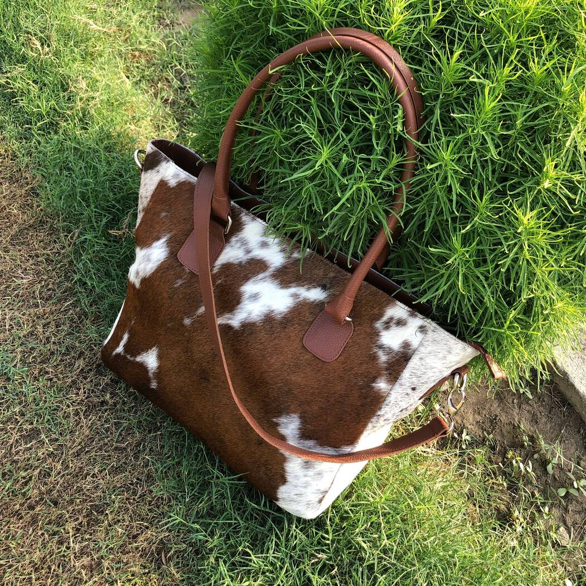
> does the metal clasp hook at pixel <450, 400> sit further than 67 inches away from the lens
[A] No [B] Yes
A
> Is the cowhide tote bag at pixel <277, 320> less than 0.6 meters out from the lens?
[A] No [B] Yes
A
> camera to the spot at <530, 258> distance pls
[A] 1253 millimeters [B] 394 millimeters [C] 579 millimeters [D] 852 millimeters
D
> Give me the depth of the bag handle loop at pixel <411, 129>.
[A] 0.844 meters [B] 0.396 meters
A
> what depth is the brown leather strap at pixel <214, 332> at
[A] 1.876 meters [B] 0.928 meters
B
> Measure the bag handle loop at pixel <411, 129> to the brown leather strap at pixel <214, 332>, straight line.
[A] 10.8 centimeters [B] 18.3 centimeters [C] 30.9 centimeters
C
